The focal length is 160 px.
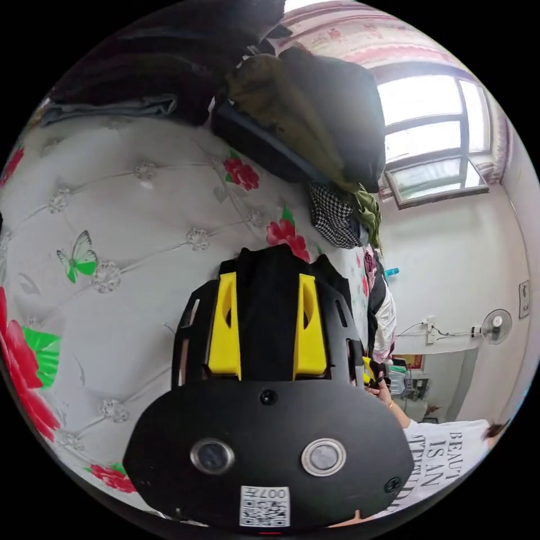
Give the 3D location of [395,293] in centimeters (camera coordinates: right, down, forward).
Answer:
(165.3, 25.0, 171.6)

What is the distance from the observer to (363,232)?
1.350ft

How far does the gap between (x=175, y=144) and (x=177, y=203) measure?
0.383ft

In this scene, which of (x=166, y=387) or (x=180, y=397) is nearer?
(x=180, y=397)

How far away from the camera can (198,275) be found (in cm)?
18.8

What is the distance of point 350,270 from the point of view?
66.8 centimetres

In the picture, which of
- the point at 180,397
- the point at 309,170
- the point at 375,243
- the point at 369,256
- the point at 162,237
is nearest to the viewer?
the point at 180,397

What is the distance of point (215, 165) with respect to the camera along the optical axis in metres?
0.229

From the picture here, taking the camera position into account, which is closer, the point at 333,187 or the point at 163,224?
the point at 163,224

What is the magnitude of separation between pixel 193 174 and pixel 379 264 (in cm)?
159.1

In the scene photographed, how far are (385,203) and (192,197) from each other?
2520 mm

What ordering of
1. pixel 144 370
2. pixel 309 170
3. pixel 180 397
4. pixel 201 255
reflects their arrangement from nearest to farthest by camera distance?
pixel 180 397
pixel 144 370
pixel 201 255
pixel 309 170

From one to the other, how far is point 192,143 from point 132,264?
22.4 centimetres

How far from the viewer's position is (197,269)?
0.619 feet

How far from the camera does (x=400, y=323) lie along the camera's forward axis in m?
1.583

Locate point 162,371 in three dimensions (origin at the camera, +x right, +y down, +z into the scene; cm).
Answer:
(-12.2, 10.9, 13.2)

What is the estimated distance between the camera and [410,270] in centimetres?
159.5

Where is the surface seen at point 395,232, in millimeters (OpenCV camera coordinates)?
(1736, -592, 1764)

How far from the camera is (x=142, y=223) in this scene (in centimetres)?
14.2

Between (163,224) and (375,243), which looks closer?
(163,224)

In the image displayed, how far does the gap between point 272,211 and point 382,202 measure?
2271 millimetres

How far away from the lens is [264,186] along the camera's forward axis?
1.034ft

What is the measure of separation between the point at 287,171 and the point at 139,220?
0.329 metres
